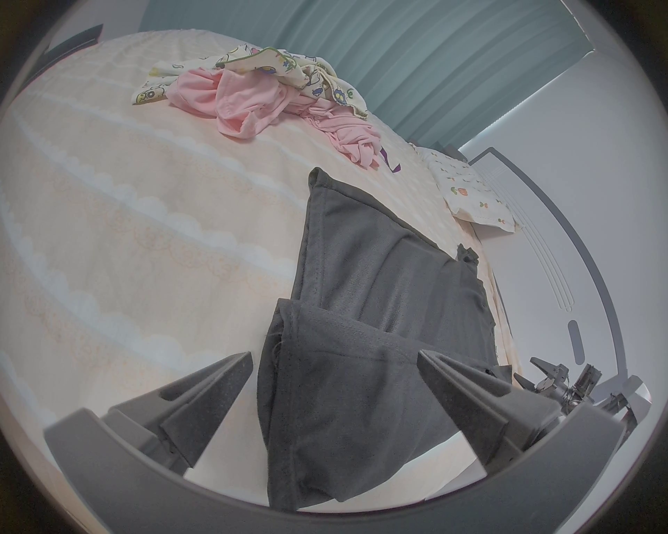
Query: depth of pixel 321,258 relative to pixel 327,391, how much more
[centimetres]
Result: 6 cm
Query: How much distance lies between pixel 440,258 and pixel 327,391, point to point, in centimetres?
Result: 29 cm
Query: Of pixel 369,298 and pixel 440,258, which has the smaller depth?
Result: pixel 369,298
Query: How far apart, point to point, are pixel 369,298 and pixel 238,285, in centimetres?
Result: 11 cm
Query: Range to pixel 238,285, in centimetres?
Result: 11 cm
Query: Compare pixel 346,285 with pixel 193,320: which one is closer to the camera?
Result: pixel 193,320
